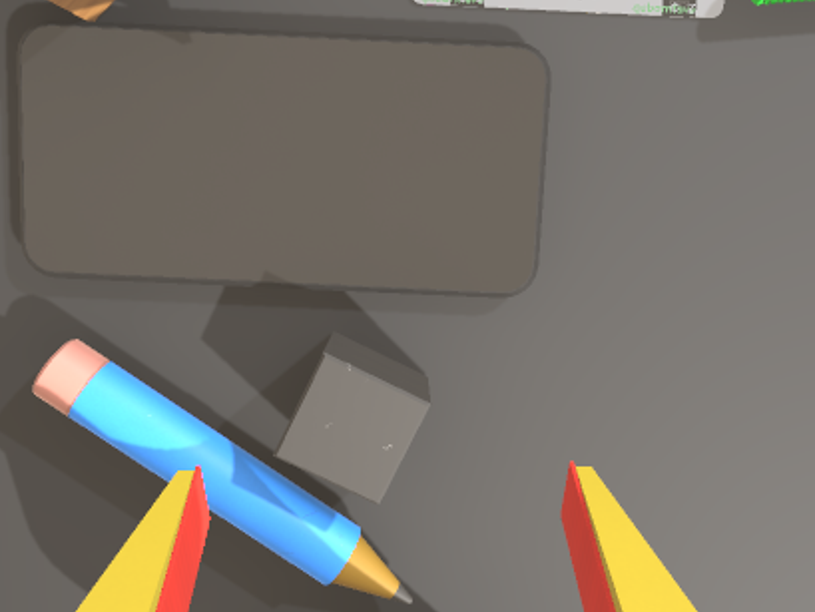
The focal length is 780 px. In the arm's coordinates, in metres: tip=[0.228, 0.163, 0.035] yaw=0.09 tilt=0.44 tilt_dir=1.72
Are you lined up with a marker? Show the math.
Marker: pixel (224, 469)
Where the gripper would land: (395, 347)
Gap right in the picture ≈ -0.047 m
Gap up in the picture ≈ -0.031 m
Picture right, in the arm's axes = (cos(yaw), sin(yaw)) = (cos(0.09), sin(0.09)) = (0.996, 0.090)
Picture up, in the arm's axes = (-sin(yaw), cos(yaw)) = (-0.090, 0.996)
Move = gap right × picture right + gap up × picture up = -0.047 × (0.996, 0.090) + (-0.031) × (-0.090, 0.996) = (-0.044, -0.035) m
Target = tip + move = (0.228, 0.163) + (-0.044, -0.035) = (0.184, 0.128) m
Distance to move = √((-0.044)² + (-0.035)²) = 0.056 m
Lined up (within 0.02 m)? 0.056 ≥ 0.02, so no
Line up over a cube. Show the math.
Cube: pixel (355, 419)
Where the gripper would land: (395, 347)
Gap right in the picture ≈ -0.010 m
Gap up in the picture ≈ -0.012 m
Picture right, in the arm's axes = (cos(yaw), sin(yaw)) = (cos(0.09), sin(0.09)) = (0.996, 0.090)
Picture up, in the arm's axes = (-sin(yaw), cos(yaw)) = (-0.090, 0.996)
Move = gap right × picture right + gap up × picture up = -0.010 × (0.996, 0.090) + (-0.012) × (-0.090, 0.996) = (-0.009, -0.013) m
Target = tip + move = (0.228, 0.163) + (-0.009, -0.013) = (0.219, 0.150) m
Distance to move = √((-0.009)² + (-0.013)²) = 0.016 m
Already lined up (within 0.02 m)? 0.016 < 0.02, so yes
